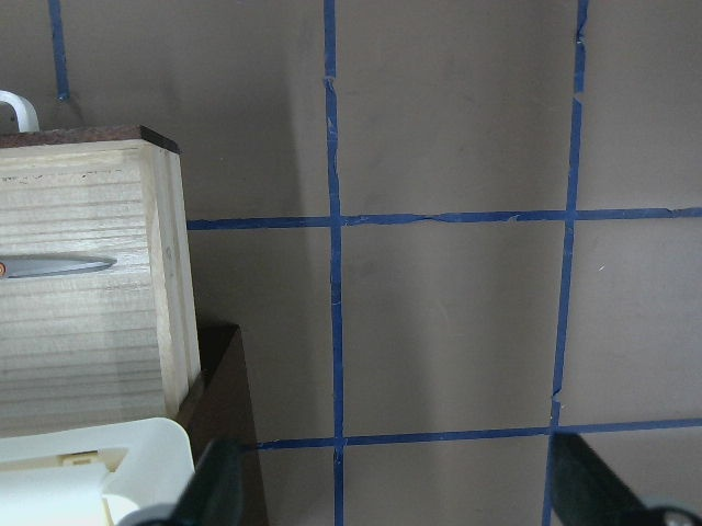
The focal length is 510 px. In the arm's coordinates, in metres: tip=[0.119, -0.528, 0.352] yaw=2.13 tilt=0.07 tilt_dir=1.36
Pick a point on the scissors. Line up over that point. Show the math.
Scissors: pixel (13, 265)
Where the gripper would land: (347, 270)
Error right in the picture: about -0.252 m
Error up in the picture: about 0.028 m
Picture right, in the arm's axes = (cos(yaw), sin(yaw)) = (cos(2.13), sin(2.13)) = (-0.531, 0.848)
Picture up, in the arm's axes = (-sin(yaw), cos(yaw)) = (-0.848, -0.531)
Move = error right * picture right + error up * picture up = -0.252 * (-0.531, 0.848) + 0.028 * (-0.848, -0.531) = (0.110, -0.229) m
Goal = tip + move = (0.119, -0.528) + (0.110, -0.229) = (0.229, -0.757) m
Length of the move = sqrt(0.110^2 + (-0.229)^2) = 0.254 m
Lined up already (within 0.02 m)? 0.254 >= 0.02, so no
